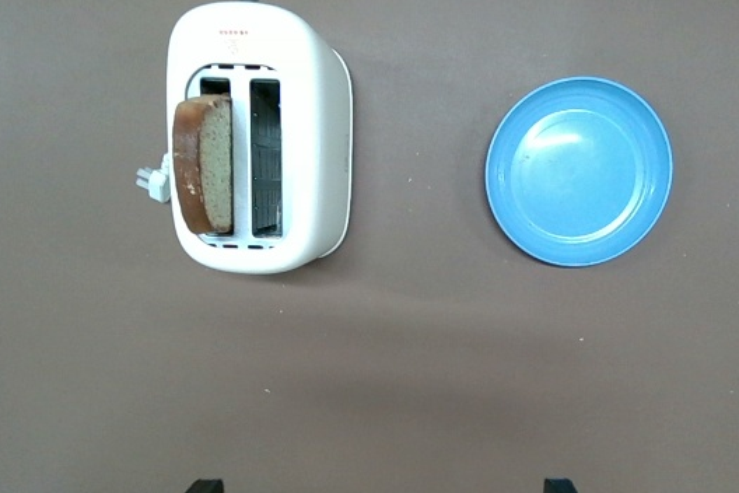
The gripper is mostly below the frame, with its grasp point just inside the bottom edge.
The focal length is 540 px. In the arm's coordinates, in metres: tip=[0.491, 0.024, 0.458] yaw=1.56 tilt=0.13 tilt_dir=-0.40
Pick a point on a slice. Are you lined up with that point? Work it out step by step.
Slice: pixel (202, 119)
Spot straight below the gripper: (431, 255)
Gap right in the image ≈ -0.157 m
Gap up in the image ≈ 0.134 m
Image right, in the arm's axes = (cos(yaw), sin(yaw)) = (cos(1.56), sin(1.56)) = (0.011, 1.000)
Image up, in the arm's axes = (-sin(yaw), cos(yaw)) = (-1.000, 0.011)
Move = gap right × image right + gap up × image up = -0.157 × (0.011, 1.000) + 0.134 × (-1.000, 0.011) = (-0.136, -0.156) m
Goal = tip + move = (0.491, 0.024) + (-0.136, -0.156) = (0.355, -0.132) m
Length of the move = √((-0.136)² + (-0.156)²) = 0.207 m
Lined up (within 0.02 m)? 0.207 ≥ 0.02, so no
